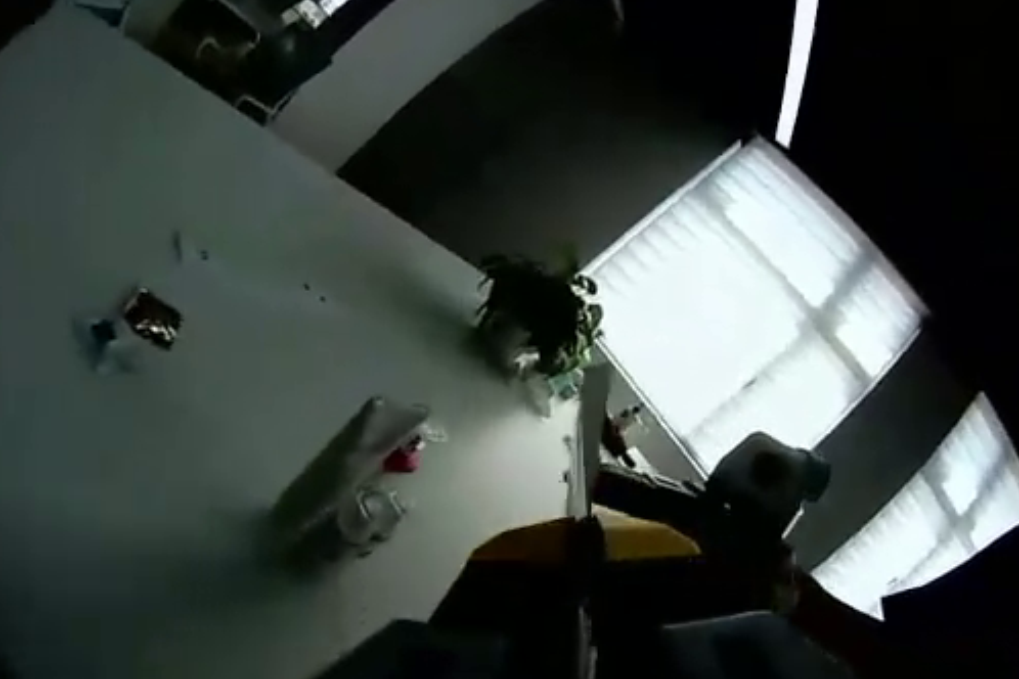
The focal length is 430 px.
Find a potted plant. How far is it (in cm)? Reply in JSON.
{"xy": [539, 318], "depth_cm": 111.7}
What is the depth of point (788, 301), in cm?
240.7
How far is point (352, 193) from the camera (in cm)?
108.9
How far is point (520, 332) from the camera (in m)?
1.112
